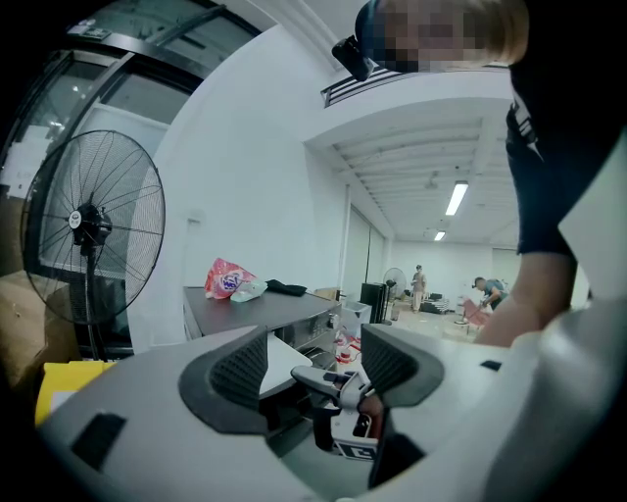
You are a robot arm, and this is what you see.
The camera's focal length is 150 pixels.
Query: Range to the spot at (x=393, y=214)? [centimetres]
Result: 379.4 centimetres.
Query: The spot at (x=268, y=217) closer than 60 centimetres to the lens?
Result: No.
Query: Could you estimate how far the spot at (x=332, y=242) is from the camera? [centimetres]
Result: 214.6 centimetres.
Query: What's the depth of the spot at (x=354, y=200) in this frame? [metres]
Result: 2.883 metres.
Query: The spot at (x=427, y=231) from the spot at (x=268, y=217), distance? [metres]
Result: 4.917 metres.
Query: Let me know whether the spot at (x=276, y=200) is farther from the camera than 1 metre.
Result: Yes.
